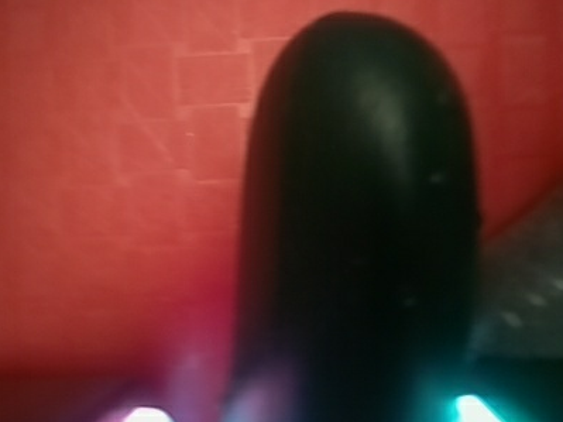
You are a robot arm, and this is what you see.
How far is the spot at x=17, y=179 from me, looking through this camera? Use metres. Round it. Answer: about 0.07 meters
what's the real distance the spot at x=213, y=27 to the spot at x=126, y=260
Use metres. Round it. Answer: about 0.04 meters
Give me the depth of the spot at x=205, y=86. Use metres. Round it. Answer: about 0.07 meters
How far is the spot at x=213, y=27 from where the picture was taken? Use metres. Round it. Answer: about 0.07 meters
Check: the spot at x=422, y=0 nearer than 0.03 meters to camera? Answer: nope
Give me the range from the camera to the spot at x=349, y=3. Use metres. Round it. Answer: about 0.07 meters
